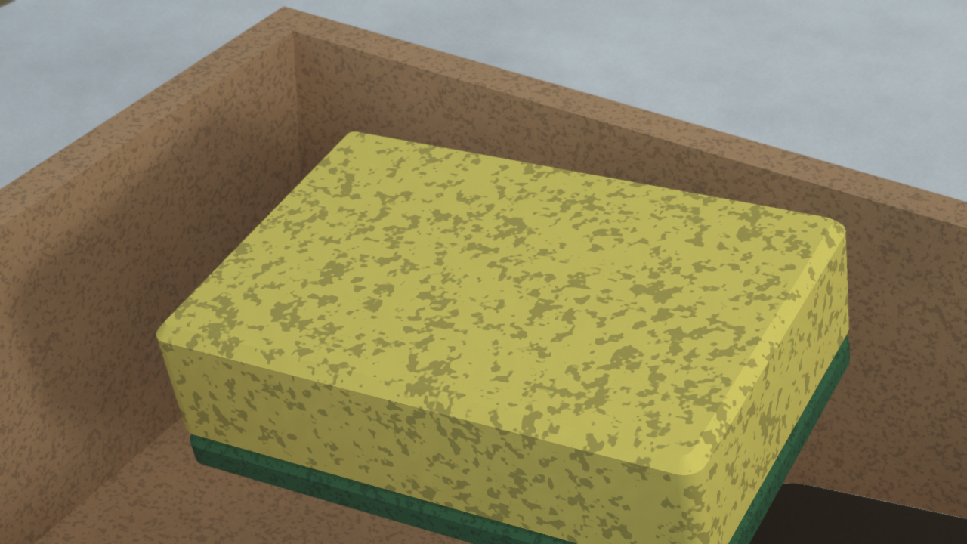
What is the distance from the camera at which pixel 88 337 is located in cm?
36.1

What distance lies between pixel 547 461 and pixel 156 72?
29.5cm

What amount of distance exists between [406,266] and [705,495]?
0.069 m

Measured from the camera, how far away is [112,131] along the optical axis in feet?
1.168

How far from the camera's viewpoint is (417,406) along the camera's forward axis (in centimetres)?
27.9

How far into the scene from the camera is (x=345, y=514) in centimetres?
37.4

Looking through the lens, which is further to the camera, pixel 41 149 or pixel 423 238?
pixel 41 149

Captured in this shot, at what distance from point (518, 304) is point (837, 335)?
2.14 inches

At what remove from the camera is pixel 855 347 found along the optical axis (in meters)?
0.357

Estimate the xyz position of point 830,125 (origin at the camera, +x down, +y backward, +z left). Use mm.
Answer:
(-41, -515, -96)

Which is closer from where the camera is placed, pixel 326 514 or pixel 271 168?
pixel 326 514

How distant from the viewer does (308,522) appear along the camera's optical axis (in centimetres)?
37.2

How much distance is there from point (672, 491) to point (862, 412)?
0.112m

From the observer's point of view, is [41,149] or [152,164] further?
[41,149]

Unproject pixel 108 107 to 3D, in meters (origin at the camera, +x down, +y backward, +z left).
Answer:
(-0.046, -0.517, 0.104)

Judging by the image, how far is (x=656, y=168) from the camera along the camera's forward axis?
361 millimetres

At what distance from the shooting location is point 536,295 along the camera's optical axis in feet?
0.963

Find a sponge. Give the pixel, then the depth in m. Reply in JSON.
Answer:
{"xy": [515, 349], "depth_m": 0.283}
